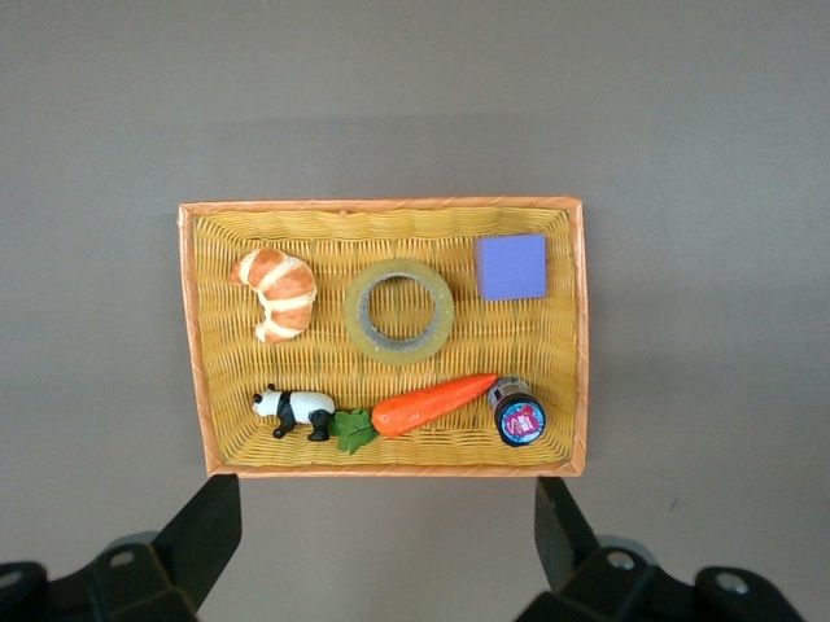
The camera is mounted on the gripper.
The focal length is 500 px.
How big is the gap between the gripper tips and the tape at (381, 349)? 35.6 cm.
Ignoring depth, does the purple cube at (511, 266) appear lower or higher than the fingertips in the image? Higher.
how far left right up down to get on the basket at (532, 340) Right by 13.5 cm, then up by 0.1 cm.
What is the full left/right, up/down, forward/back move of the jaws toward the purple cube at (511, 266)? Right by 9.9 cm, then up by 8.2 cm, then forward by 33.2 cm.
